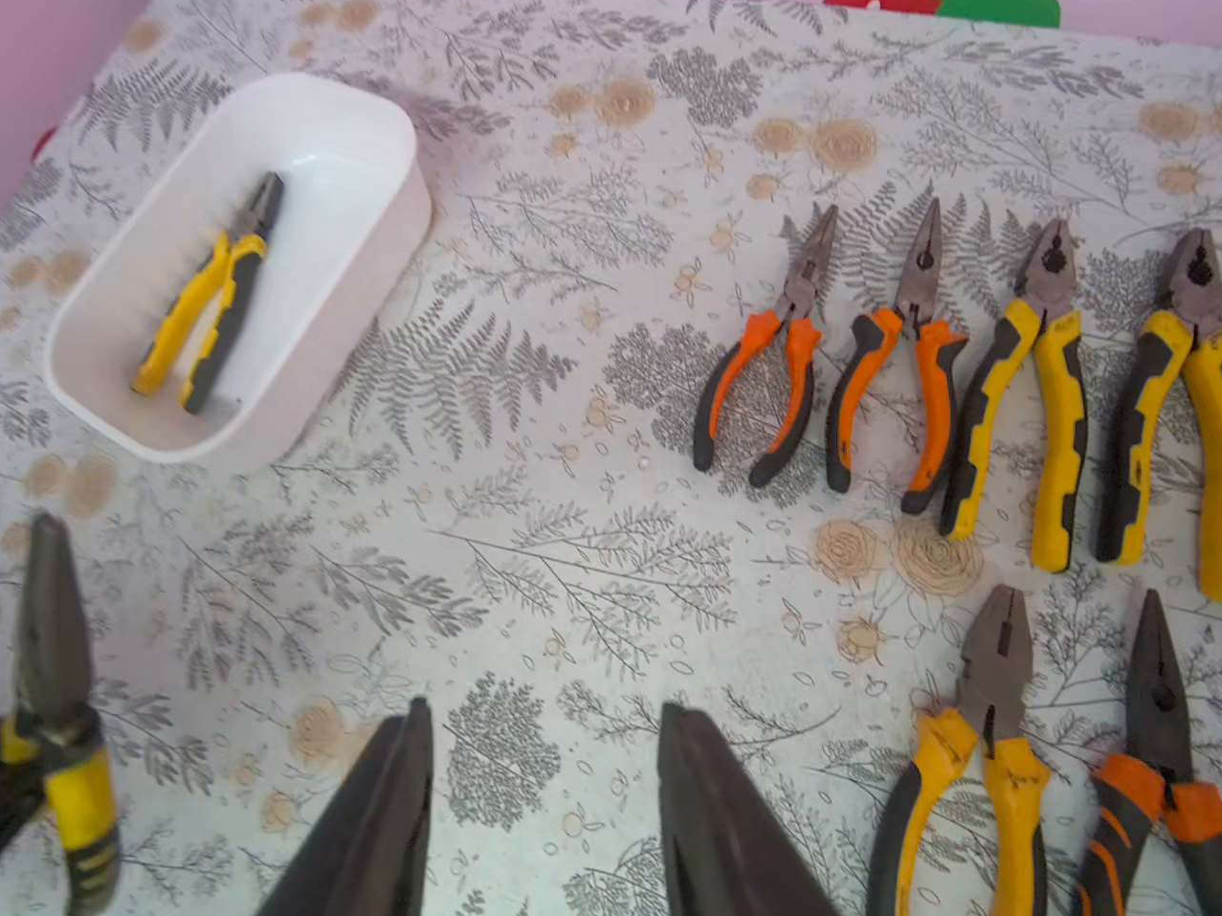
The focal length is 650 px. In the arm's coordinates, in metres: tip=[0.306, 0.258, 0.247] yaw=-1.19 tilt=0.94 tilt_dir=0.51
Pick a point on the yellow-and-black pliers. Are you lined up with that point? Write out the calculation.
Yellow-and-black pliers: pixel (1191, 342)
Going straight down, the gripper lands at: (624, 745)
Error right in the image ≈ 0.282 m
Error up in the image ≈ 0.165 m
Image right, in the arm's axes = (cos(yaw), sin(yaw)) = (cos(-1.19), sin(-1.19)) = (0.372, -0.928)
Image up, in the arm's axes = (-sin(yaw), cos(yaw)) = (0.928, 0.372)
Move = error right * image right + error up * image up = 0.282 * (0.372, -0.928) + 0.165 * (0.928, 0.372) = (0.258, -0.200) m
Target = tip + move = (0.306, 0.258) + (0.258, -0.200) = (0.564, 0.058) m
Length of the move = sqrt(0.258^2 + (-0.200)^2) = 0.326 m
Lined up (within 0.02 m)? 0.326 >= 0.02, so no
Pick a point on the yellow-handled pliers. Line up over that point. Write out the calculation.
Yellow-handled pliers: pixel (1000, 653)
Going straight down, the gripper lands at: (624, 745)
Error right in the image ≈ 0.164 m
Error up in the image ≈ 0.035 m
Image right, in the arm's axes = (cos(yaw), sin(yaw)) = (cos(-1.19), sin(-1.19)) = (0.372, -0.928)
Image up, in the arm's axes = (-sin(yaw), cos(yaw)) = (0.928, 0.372)
Move = error right * image right + error up * image up = 0.164 * (0.372, -0.928) + 0.035 * (0.928, 0.372) = (0.093, -0.139) m
Target = tip + move = (0.306, 0.258) + (0.093, -0.139) = (0.399, 0.119) m
Length of the move = sqrt(0.093^2 + (-0.139)^2) = 0.167 m
Lined up to begin with (within 0.02 m)? 0.167 >= 0.02, so no
